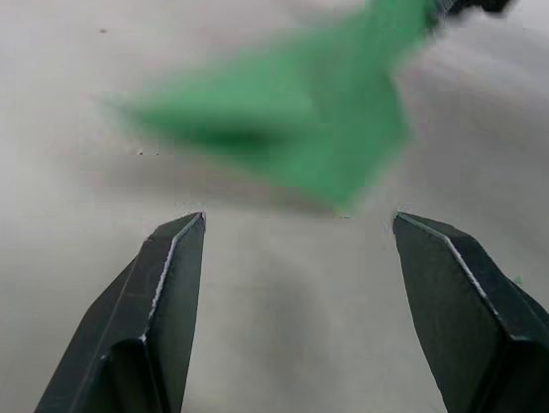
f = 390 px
How far off is the spot at pixel (484, 304) from whoever took this picture?
6.3 cm.
The spot at pixel (460, 333) and the spot at pixel (286, 234): how much farther off is the second one?
8.8 cm.
I'm trying to tell which is farther from the camera, the spot at pixel (169, 403) or the spot at pixel (247, 323).
The spot at pixel (247, 323).
Along the viewing direction, how far away is the spot at pixel (516, 306)?
6.2 cm.
